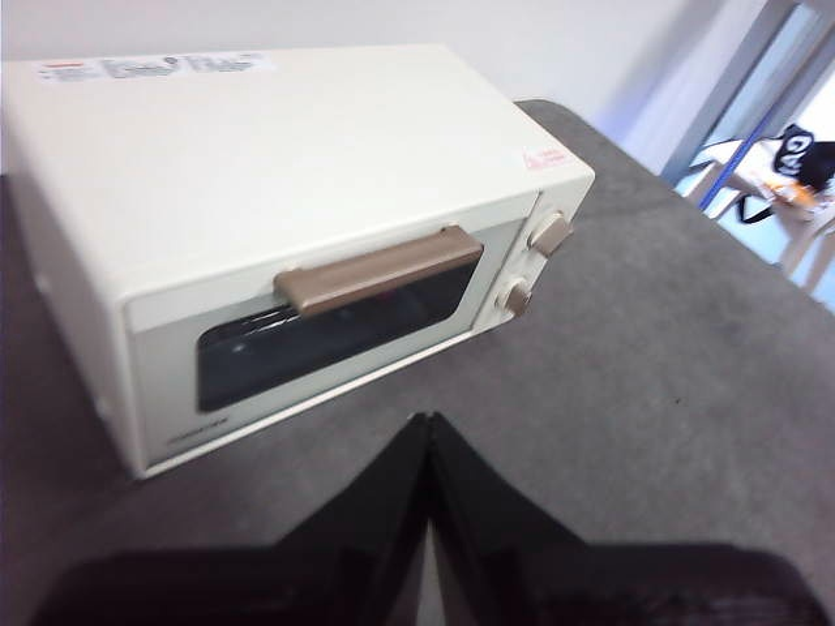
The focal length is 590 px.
Input: How big is the sideways gap from the hand to the oven, and which way in m? A rough figure will do. Reply in plain English.
Output: Close to 0.07 metres left.
Input: distance from camera to the oven in m? A rough figure will do. Reply in plain English.
Output: It's about 0.33 metres away.
